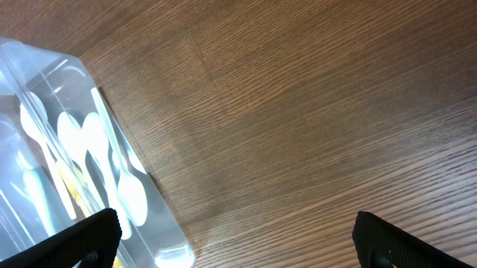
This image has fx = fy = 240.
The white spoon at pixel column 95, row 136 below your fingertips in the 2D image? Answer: No.
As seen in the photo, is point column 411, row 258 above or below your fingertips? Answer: In the photo, point column 411, row 258 is below the fingertips.
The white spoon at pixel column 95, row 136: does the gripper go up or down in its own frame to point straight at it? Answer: It's down in the gripper's frame.
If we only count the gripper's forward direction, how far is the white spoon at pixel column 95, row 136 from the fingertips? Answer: 18.7 centimetres or so.
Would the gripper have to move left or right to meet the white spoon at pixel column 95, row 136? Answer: Left.
